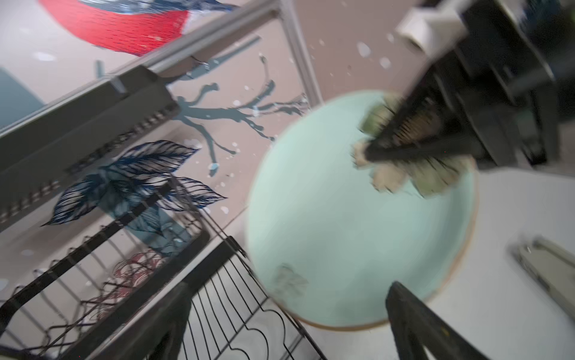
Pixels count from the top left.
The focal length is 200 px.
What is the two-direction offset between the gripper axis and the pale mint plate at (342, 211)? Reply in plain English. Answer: To line the gripper up with the pale mint plate at (342, 211) in its own frame, it should move 5.2 cm right and 2.0 cm down.
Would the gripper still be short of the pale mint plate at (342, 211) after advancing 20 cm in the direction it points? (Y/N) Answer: N
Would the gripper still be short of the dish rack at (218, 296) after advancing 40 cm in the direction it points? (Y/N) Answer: N
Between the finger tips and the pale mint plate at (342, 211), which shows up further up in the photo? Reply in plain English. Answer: In the photo, the pale mint plate at (342, 211) appears further up.
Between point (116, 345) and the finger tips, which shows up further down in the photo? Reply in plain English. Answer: In the photo, point (116, 345) appears further down.
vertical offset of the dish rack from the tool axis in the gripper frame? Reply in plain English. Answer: Viewed through the wrist-mounted camera, the dish rack is displaced vertically from the gripper's boresight by 30.9 cm down.
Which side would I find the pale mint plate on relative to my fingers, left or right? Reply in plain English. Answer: The pale mint plate lies to the gripper's right.
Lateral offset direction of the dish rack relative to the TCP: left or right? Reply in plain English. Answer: Compared with the jaws, the dish rack is off to the left.
